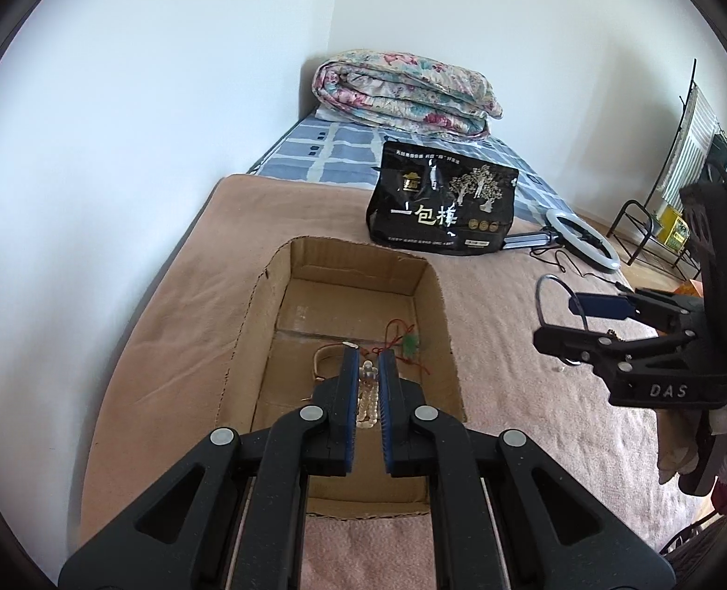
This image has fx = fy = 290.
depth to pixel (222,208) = 416 mm
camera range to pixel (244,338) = 217 mm
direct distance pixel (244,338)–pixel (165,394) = 112 mm
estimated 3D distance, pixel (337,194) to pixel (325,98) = 639 mm
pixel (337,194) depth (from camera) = 497 mm
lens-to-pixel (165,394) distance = 215 mm
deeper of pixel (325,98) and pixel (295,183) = pixel (325,98)
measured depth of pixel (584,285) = 452 mm
